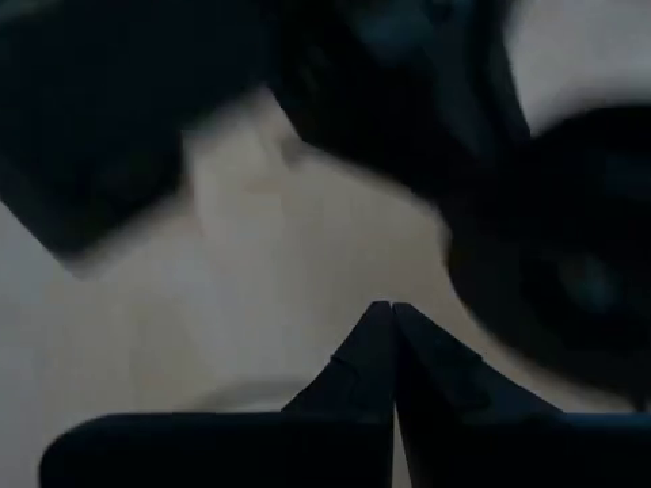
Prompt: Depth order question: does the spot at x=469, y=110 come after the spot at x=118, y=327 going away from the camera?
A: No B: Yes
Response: A

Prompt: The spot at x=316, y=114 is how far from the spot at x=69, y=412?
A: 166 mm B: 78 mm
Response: A

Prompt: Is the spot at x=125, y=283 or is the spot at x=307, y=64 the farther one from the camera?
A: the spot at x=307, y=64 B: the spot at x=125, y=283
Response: B

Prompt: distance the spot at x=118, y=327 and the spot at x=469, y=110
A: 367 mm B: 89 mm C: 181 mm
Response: C

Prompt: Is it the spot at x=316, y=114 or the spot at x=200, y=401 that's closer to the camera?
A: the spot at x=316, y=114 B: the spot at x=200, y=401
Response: A

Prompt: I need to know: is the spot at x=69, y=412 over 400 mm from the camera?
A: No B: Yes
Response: A

